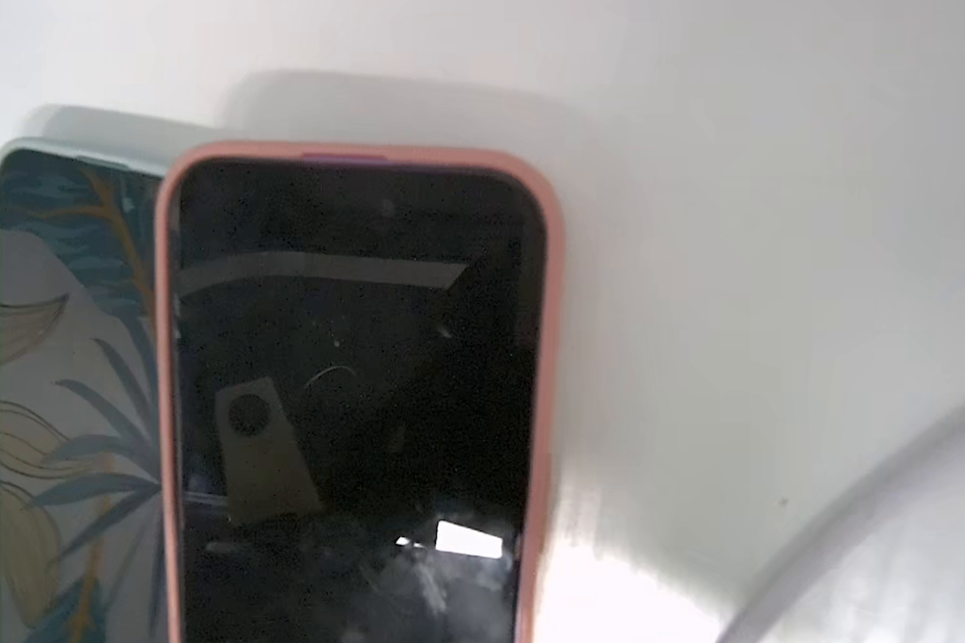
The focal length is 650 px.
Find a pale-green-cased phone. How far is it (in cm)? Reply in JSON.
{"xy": [69, 397], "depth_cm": 15.6}
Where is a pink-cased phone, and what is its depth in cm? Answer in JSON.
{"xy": [358, 397], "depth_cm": 11.8}
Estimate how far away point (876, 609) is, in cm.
10.3
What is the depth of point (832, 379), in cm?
10.1
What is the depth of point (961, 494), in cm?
9.6
